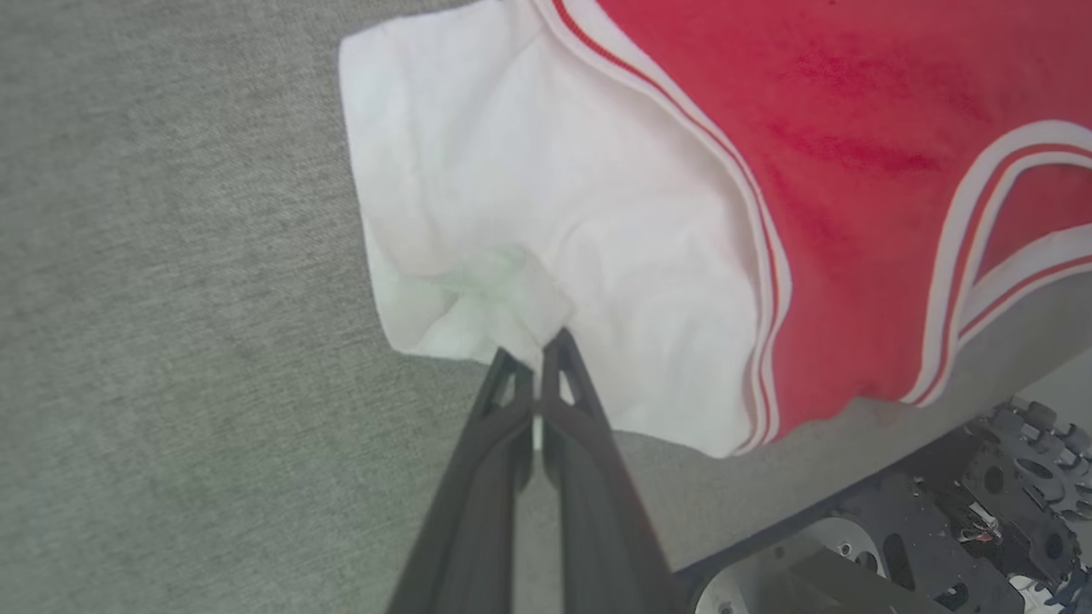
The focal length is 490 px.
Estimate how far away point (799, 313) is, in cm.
14.4
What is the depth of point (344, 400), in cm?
13.0
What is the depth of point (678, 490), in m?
0.159
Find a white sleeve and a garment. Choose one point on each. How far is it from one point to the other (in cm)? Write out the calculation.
White sleeve: pixel (552, 202), depth ≈ 13.1 cm
Garment: pixel (752, 164), depth ≈ 14.1 cm
Gap in the image plane ≈ 5.9 cm
Depth gap = 14.1 − 13.1 = 1.0 cm
Total distance = √(gap in the image plane² + depth gap²) = √(5.9² + 1.0²) = 6.0 cm
